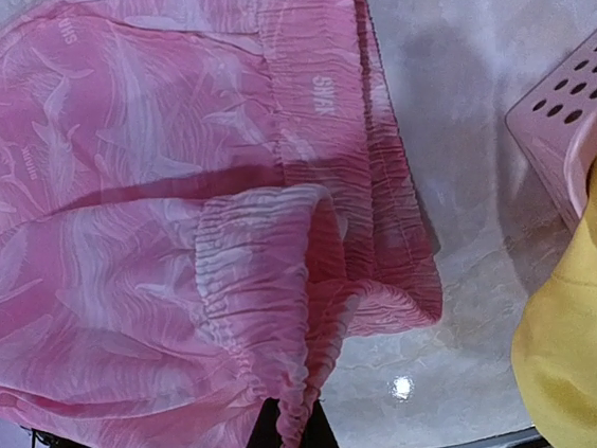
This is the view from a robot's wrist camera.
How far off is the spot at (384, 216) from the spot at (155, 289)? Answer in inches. 5 in.
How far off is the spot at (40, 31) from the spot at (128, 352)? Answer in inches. 9 in.
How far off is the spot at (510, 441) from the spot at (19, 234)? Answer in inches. 19 in.
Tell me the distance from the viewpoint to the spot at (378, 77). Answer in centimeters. 16 cm.
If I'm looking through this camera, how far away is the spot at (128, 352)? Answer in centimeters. 22 cm.
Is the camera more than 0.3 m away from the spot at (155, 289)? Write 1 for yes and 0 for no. 0
